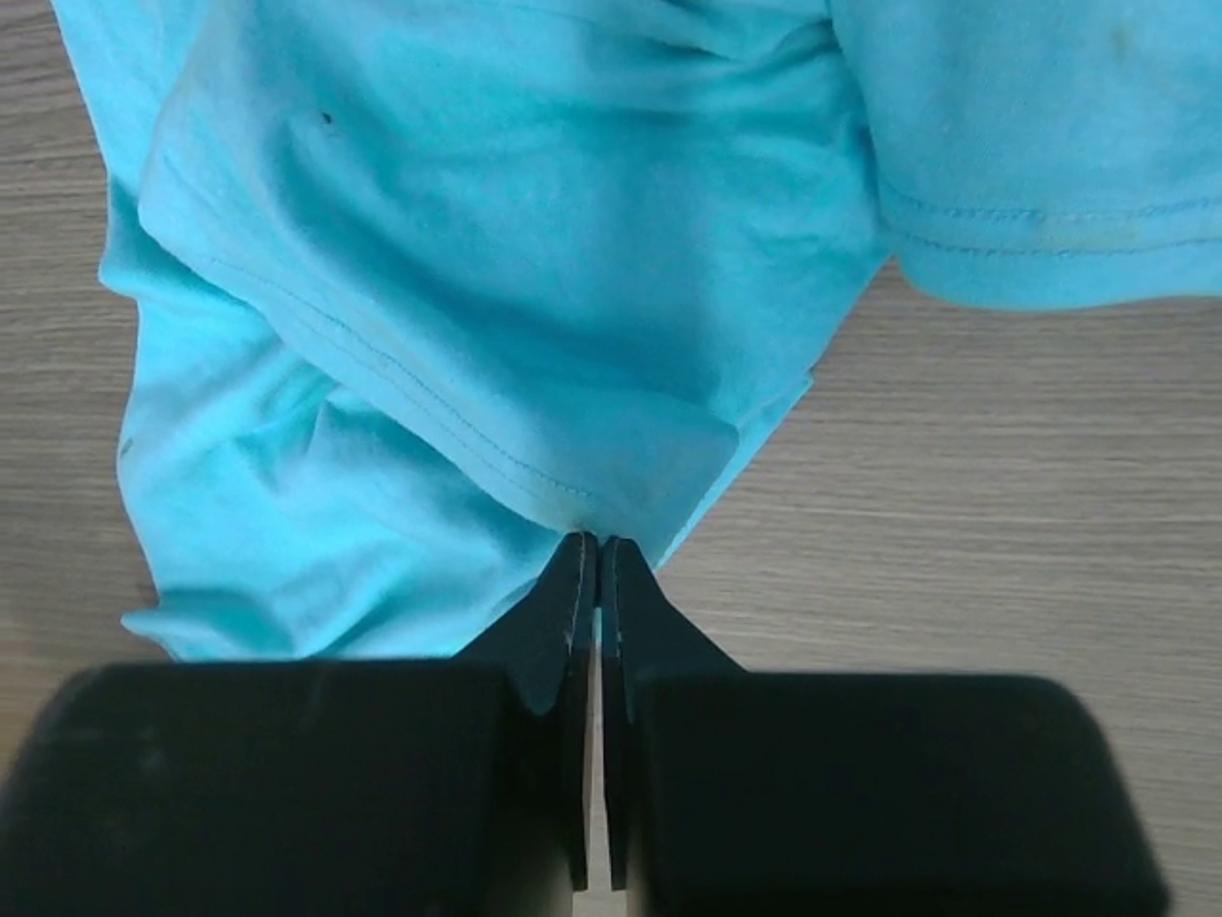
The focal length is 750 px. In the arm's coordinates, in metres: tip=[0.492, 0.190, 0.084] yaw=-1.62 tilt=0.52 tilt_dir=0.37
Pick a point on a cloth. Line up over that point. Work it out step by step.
Cloth: at (489, 276)
Going straight down, the gripper lands at: (611, 525)
Offset right in the picture: about -0.035 m
Offset up in the picture: about 0.046 m
Picture right, in the arm's axes = (cos(yaw), sin(yaw)) = (cos(-1.62), sin(-1.62)) = (-0.049, -0.999)
Picture up, in the arm's axes = (-sin(yaw), cos(yaw)) = (0.999, -0.049)
Move = offset right * picture right + offset up * picture up = -0.035 * (-0.049, -0.999) + 0.046 * (0.999, -0.049) = (0.048, 0.033) m
New position = tip + move = (0.492, 0.190) + (0.048, 0.033) = (0.540, 0.223) m
Distance to move = sqrt(0.048^2 + 0.033^2) = 0.058 m
Lined up before the move (within 0.02 m)? 0.058 >= 0.02, so no
